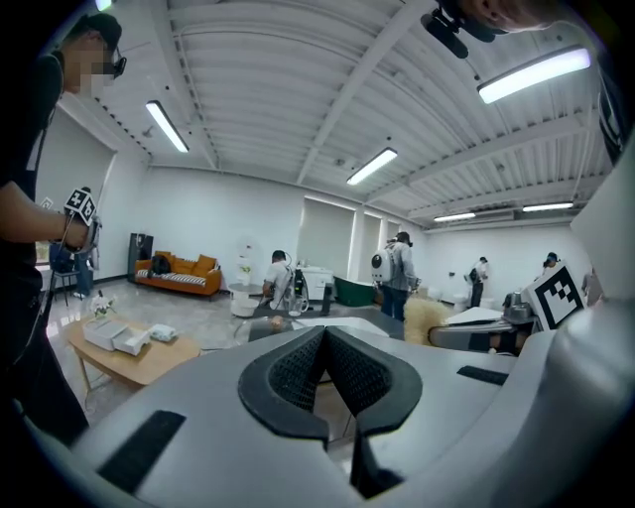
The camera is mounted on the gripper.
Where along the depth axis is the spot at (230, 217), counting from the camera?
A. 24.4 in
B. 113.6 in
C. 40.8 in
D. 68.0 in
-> B
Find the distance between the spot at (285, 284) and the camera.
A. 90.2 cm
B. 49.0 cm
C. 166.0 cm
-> C
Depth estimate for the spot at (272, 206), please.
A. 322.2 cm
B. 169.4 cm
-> A
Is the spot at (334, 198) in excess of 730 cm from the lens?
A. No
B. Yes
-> A
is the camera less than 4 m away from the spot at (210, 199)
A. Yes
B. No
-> A
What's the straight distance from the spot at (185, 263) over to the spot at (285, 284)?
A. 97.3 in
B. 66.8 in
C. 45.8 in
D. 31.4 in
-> A
